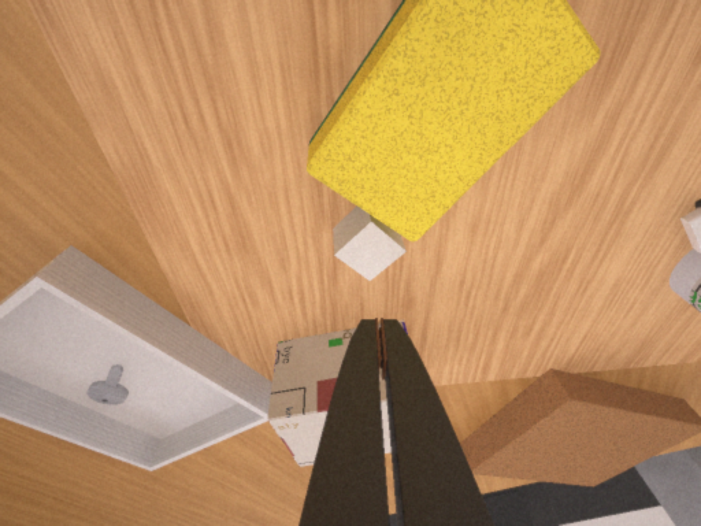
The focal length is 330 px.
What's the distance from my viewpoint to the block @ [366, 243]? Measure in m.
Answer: 0.154 metres
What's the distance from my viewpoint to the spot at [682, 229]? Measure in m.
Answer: 0.193 metres
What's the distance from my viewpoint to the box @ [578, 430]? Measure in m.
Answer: 0.279 metres
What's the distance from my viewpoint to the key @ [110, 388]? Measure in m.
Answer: 0.235 metres
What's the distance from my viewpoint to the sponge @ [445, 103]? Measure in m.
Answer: 0.112 metres
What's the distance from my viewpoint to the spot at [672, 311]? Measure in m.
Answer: 0.237 metres
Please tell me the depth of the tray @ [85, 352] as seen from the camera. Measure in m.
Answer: 0.217 metres
